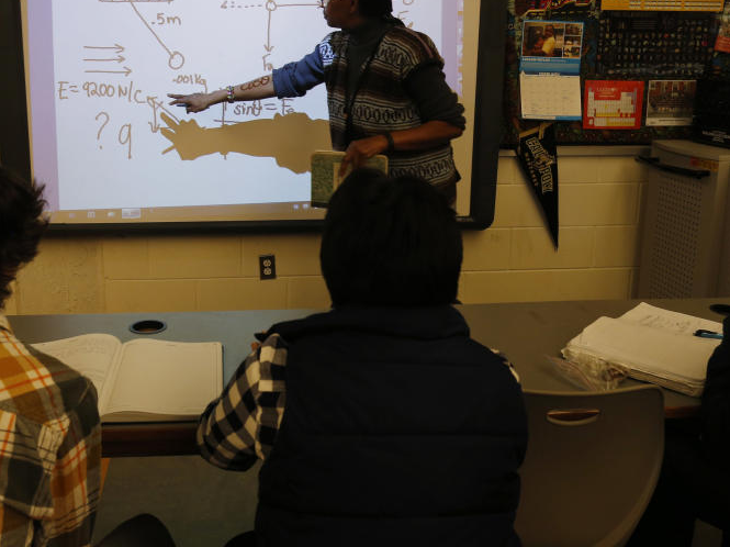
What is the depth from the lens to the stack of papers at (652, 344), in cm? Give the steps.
Edges: (564, 346), (704, 386)
Real size parallel to the image plane ~ 31.2 cm
Size in the image = sqrt((704 - 564)**2 + (386 - 346)**2) = 146 px
Focal length ~ 740 px
Depth = focal length * real size / size in the image = 740 * 31.2 / 146 = 158.1 cm
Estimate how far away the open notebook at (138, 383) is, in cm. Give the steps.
Edges: (32, 346), (222, 346)
Real size parallel to the image plane ~ 38.4 cm
Size in the image = 222 - 32 = 190 px
Depth = focal length * real size / size in the image = 740 * 38.4 / 190 = 149.6 cm
